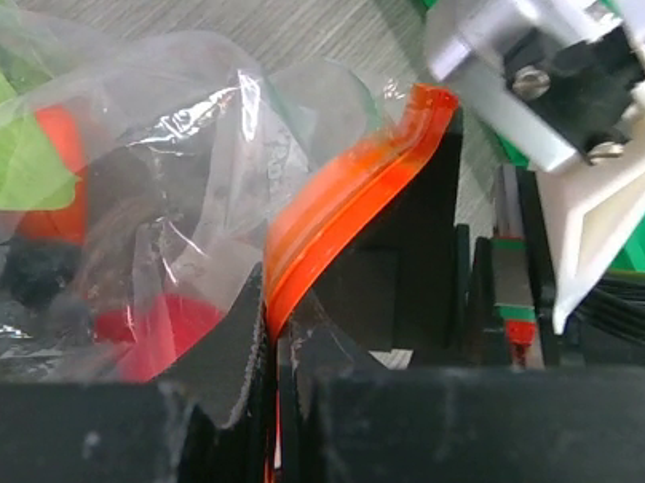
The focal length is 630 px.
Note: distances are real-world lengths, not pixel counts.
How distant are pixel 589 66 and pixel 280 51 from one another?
21.4 cm

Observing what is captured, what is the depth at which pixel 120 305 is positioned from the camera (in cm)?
23.8

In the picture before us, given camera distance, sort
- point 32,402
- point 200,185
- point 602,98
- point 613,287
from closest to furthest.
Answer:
point 32,402
point 602,98
point 613,287
point 200,185

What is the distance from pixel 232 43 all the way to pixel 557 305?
0.198 m

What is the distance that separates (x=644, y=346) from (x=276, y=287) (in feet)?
0.320

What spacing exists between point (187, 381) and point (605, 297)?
11.9 cm

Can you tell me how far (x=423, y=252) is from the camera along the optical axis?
21.3 centimetres

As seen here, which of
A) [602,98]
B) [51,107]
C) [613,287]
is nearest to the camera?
[602,98]

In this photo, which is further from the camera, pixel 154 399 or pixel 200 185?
pixel 200 185

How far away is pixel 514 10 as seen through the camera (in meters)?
0.108

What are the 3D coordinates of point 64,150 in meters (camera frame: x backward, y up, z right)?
(-0.220, 0.033, -0.093)

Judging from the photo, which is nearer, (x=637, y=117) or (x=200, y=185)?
(x=637, y=117)

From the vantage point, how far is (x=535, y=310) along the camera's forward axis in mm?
143

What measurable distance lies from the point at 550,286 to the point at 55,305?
177mm

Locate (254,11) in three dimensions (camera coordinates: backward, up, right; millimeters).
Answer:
(-296, 111, -33)

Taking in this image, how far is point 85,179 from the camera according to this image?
0.230 metres

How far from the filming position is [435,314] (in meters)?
0.224

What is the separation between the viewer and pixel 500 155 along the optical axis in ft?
1.258

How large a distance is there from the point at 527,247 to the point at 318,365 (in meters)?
0.084

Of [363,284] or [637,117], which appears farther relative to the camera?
[363,284]

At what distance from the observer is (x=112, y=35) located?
0.856 feet

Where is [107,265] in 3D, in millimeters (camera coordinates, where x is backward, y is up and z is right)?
(-237, -9, -82)

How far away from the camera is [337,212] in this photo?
117 millimetres
